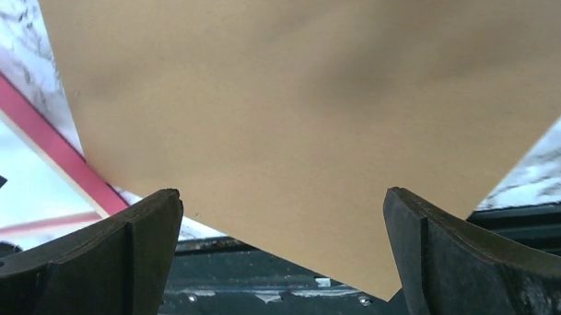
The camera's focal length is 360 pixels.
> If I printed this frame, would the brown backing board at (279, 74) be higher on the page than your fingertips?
Yes.
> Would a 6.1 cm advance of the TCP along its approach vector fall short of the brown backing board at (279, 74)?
Yes.
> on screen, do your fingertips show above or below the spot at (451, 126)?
Below.
